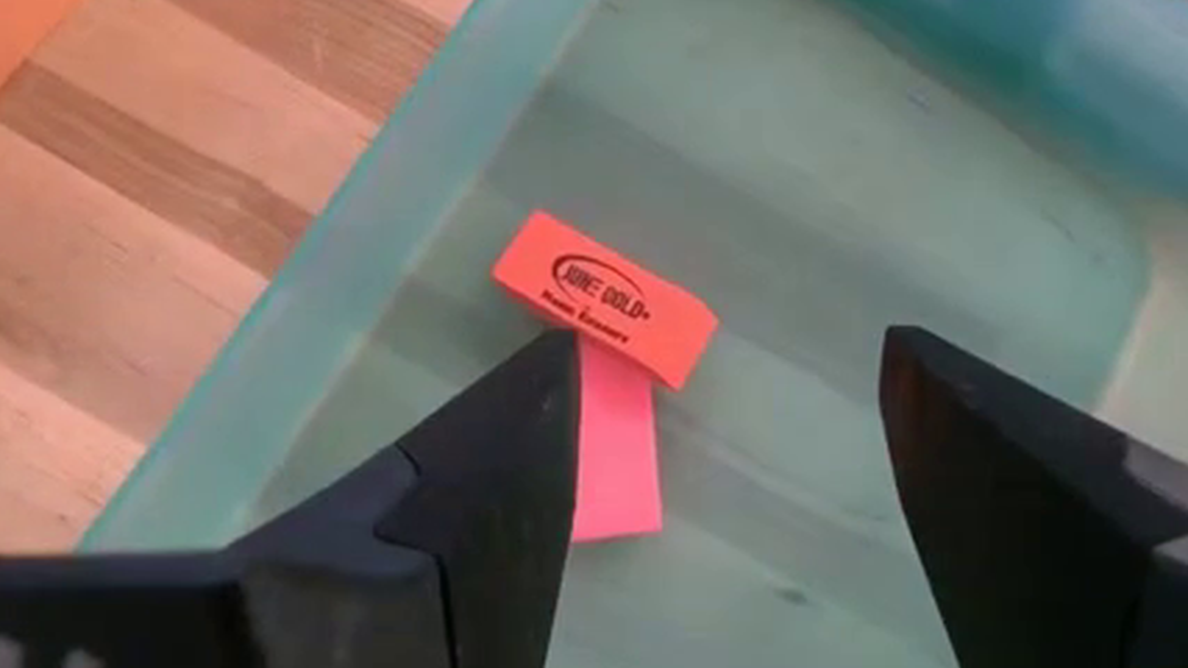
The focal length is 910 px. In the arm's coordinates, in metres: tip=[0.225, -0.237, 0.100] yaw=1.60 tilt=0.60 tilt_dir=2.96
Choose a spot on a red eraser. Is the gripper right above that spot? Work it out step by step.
Red eraser: at (605, 299)
Going straight down, the gripper lands at: (640, 389)
Offset right in the image ≈ -0.008 m
Offset up in the image ≈ 0.020 m
Image right, in the arm's axes = (cos(yaw), sin(yaw)) = (cos(1.60), sin(1.60)) = (-0.029, 1.000)
Image up, in the arm's axes = (-sin(yaw), cos(yaw)) = (-1.000, -0.029)
Move = offset right · image right + offset up · image up = -0.008 · (-0.029, 1.000) + 0.020 · (-1.000, -0.029) = (-0.020, -0.009) m
Target = tip + move = (0.225, -0.237) + (-0.020, -0.009) = (0.205, -0.246) m
Length of the move = √((-0.020)² + (-0.009)²) = 0.022 m
Lined up (within 0.02 m)? 0.022 ≥ 0.02, so no
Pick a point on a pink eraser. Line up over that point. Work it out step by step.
Pink eraser: at (619, 466)
Going straight down, the gripper lands at: (640, 389)
Offset right in the image ≈ -0.004 m
Offset up in the image ≈ -0.017 m
Image right, in the arm's axes = (cos(yaw), sin(yaw)) = (cos(1.60), sin(1.60)) = (-0.029, 1.000)
Image up, in the arm's axes = (-sin(yaw), cos(yaw)) = (-1.000, -0.029)
Move = offset right · image right + offset up · image up = -0.004 · (-0.029, 1.000) + (-0.017) · (-1.000, -0.029) = (0.017, -0.004) m
Target = tip + move = (0.225, -0.237) + (0.017, -0.004) = (0.242, -0.241) m
Length of the move = √(0.017² + (-0.004)²) = 0.017 m
Lined up already (within 0.02 m)? 0.017 < 0.02, so yes
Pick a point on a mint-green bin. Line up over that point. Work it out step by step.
Mint-green bin: at (947, 237)
Going straight down, the gripper lands at: (640, 389)
Offset right in the image ≈ 0.082 m
Offset up in the image ≈ 0.040 m
Image right, in the arm's axes = (cos(yaw), sin(yaw)) = (cos(1.60), sin(1.60)) = (-0.029, 1.000)
Image up, in the arm's axes = (-sin(yaw), cos(yaw)) = (-1.000, -0.029)
Move = offset right · image right + offset up · image up = 0.082 · (-0.029, 1.000) + 0.040 · (-1.000, -0.029) = (-0.042, 0.081) m
Target = tip + move = (0.225, -0.237) + (-0.042, 0.081) = (0.183, -0.156) m
Length of the move = √((-0.042)² + 0.081²) = 0.091 m
Lined up already (within 0.02 m)? 0.091 ≥ 0.02, so no
